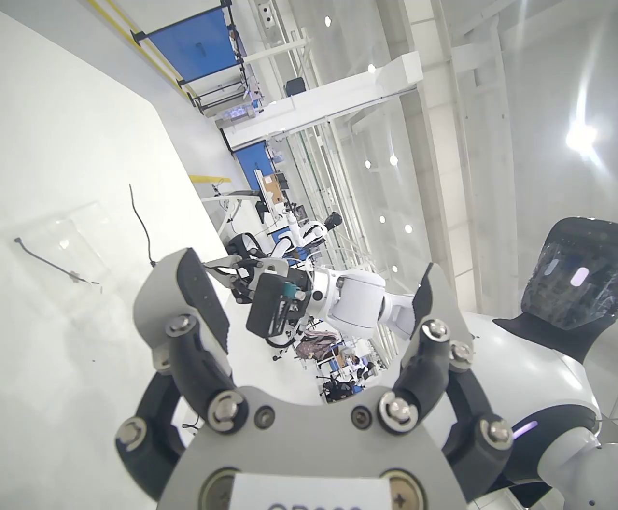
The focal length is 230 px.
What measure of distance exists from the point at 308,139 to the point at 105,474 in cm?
657.0

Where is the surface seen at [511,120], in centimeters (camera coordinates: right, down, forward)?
(235.0, -161.9, 259.3)

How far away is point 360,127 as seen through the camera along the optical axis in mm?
5411

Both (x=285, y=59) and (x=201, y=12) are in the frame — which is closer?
(x=201, y=12)

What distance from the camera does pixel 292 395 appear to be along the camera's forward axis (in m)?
3.146

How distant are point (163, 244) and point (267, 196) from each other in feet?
6.440

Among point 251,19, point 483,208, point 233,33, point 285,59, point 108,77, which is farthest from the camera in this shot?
point 285,59

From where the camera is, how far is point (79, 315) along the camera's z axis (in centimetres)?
23.6

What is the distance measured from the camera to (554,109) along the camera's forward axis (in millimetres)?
2041

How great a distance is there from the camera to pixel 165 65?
10.106ft

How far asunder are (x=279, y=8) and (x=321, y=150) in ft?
9.565

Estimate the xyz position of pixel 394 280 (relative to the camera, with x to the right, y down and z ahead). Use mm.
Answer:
(2241, 732, 6504)

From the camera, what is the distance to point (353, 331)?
0.364m

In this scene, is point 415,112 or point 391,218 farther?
point 391,218

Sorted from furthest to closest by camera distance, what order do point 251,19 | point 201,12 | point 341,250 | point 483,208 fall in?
point 341,250, point 251,19, point 483,208, point 201,12

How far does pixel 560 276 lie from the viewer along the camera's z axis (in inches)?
15.27

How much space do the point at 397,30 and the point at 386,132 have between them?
1.648 m

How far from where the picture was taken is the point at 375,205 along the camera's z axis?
6107mm

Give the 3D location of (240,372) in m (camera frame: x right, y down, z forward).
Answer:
(-0.673, 1.073, 2.069)

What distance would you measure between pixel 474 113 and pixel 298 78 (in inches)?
140.77

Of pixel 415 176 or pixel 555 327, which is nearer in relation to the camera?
pixel 555 327

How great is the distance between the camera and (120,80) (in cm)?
184.5

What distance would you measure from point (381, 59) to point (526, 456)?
5504mm
